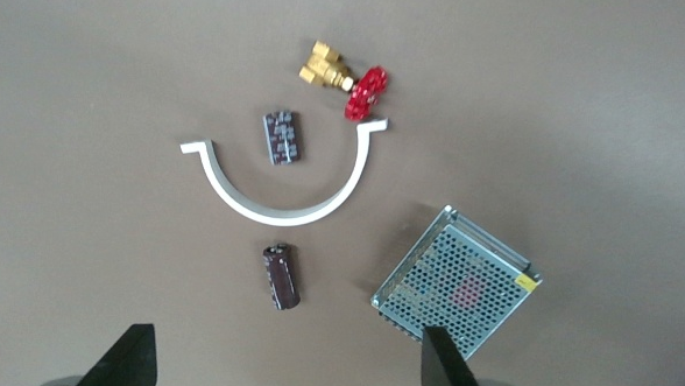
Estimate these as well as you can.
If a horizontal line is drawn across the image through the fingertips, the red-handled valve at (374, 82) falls above it.
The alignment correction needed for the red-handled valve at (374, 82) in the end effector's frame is 58 mm right and 125 mm up.
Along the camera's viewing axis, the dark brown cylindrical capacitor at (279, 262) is 455 mm out.
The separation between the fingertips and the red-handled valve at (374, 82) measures 267 mm.
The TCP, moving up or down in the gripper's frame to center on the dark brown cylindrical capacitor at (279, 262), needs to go 47 mm down.
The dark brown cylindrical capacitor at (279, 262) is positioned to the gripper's left.
